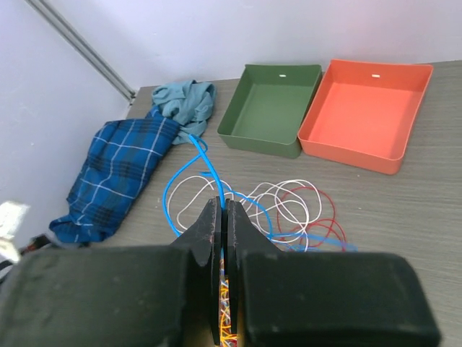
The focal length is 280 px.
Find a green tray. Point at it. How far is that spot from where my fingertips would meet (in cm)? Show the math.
Where the fingertips would meet: at (226, 207), depth ≈ 14.9 cm
Green tray: at (273, 95), depth ≈ 68.5 cm
Ahead = object depth - fingertip depth = 68.5 - 14.9 = 53.6 cm
Right of the fingertips ≈ 10.3 cm
Down from the fingertips ≈ -20.5 cm
Total distance = sqrt(ahead^2 + right^2 + down^2) = sqrt(53.6^2 + 10.3^2 + (-20.5)^2) = 58.3 cm
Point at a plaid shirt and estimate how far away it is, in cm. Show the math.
Pixel: (127, 148)
Edge pixels: (68, 241), (154, 107)
Apparent span = sqrt((154 - 68)^2 + (241 - 107)^2) = 159 px
Actual span ≈ 39.0 cm
Distance from the camera = focal length * actual span / apparent span = 280 * 39.0 / 159 = 68.7 cm
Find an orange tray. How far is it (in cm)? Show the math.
Pixel: (358, 122)
Edge pixels: (344, 163), (378, 63)
Apparent span = sqrt((378 - 344)^2 + (163 - 63)^2) = 106 px
Actual span ≈ 20.6 cm
Distance from the camera = focal length * actual span / apparent span = 280 * 20.6 / 106 = 54.4 cm
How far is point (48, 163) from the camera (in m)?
0.74
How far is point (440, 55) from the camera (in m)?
0.55
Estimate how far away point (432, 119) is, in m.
0.52
